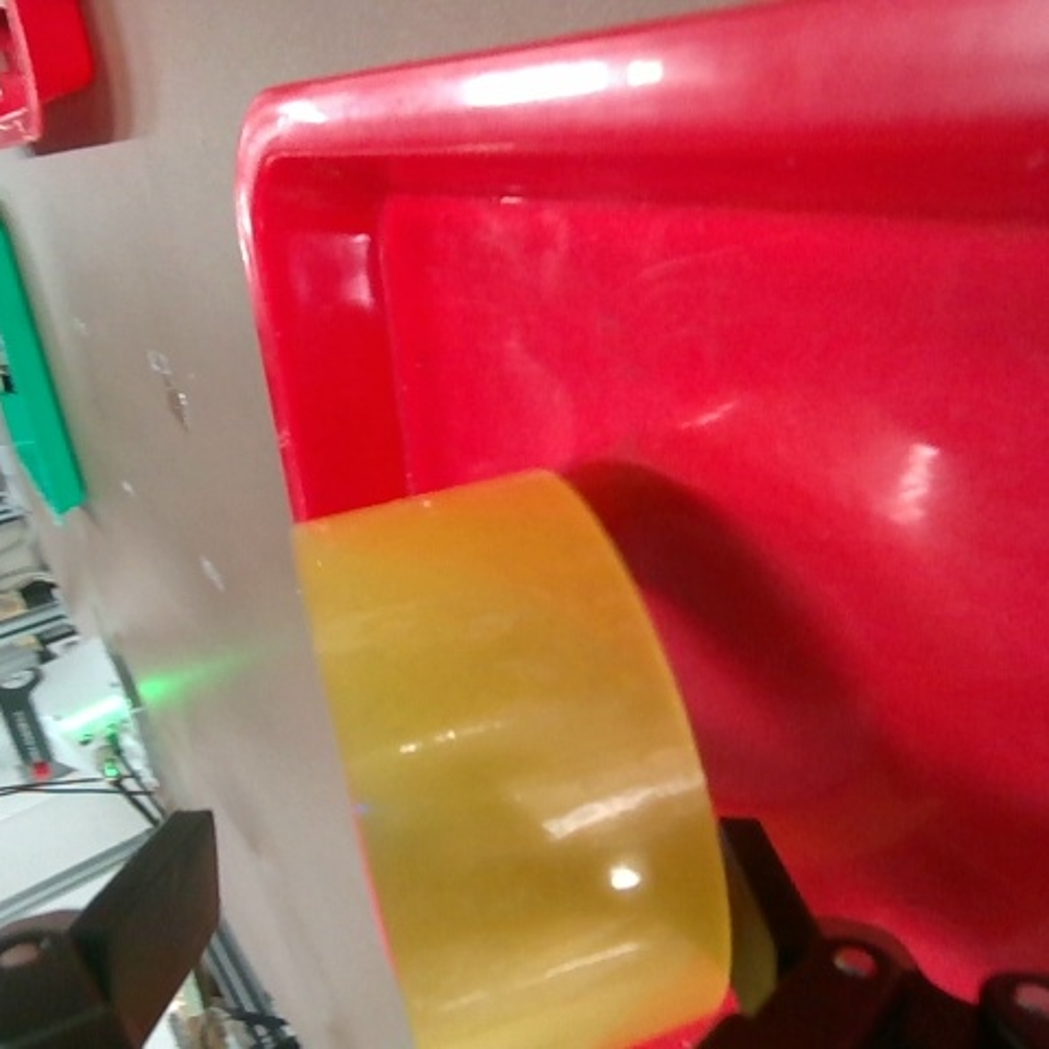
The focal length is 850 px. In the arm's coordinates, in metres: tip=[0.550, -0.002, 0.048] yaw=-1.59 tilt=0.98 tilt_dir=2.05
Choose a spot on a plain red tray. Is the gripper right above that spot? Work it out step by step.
Plain red tray: at (842, 285)
Spot straight below the gripper: (656, 722)
Offset right in the picture ≈ 0.027 m
Offset up in the picture ≈ 0.104 m
Picture right, in the arm's axes = (cos(yaw), sin(yaw)) = (cos(-1.59), sin(-1.59)) = (-0.019, -1.000)
Picture up, in the arm's axes = (-sin(yaw), cos(yaw)) = (1.000, -0.019)
Move = offset right × picture right + offset up × picture up = 0.027 × (-0.019, -1.000) + 0.104 × (1.000, -0.019) = (0.103, -0.029) m
New position = tip + move = (0.550, -0.002) + (0.103, -0.029) = (0.653, -0.031) m
Length of the move = √(0.103² + (-0.029)²) = 0.107 m
Lined up (within 0.02 m)? 0.107 ≥ 0.02, so no
